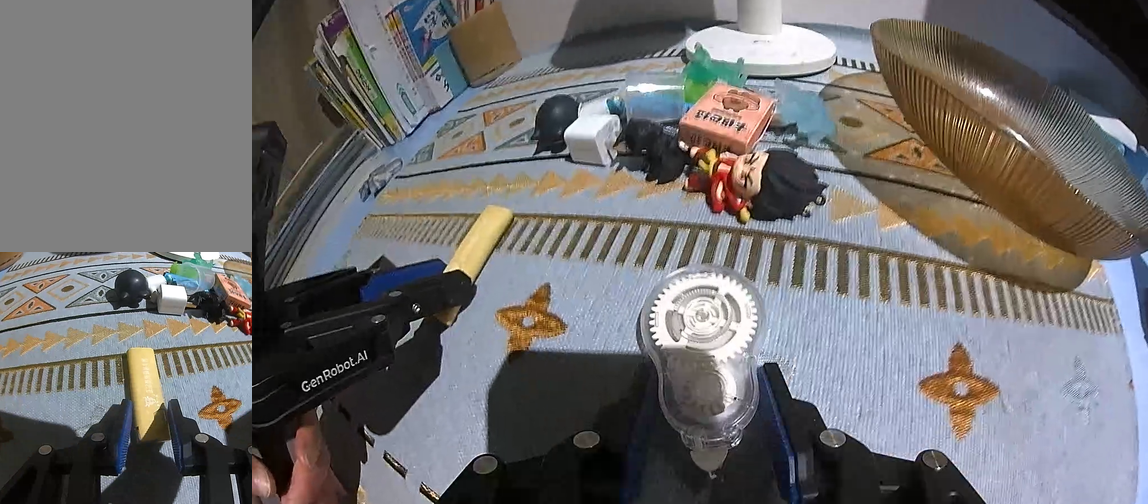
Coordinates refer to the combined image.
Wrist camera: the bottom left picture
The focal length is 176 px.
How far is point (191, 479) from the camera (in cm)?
10.2
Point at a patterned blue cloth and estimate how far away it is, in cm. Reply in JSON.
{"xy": [42, 397], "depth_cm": 12.5}
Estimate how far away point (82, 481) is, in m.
0.049
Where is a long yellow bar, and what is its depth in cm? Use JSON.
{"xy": [145, 386], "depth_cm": 12.9}
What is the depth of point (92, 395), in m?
0.133
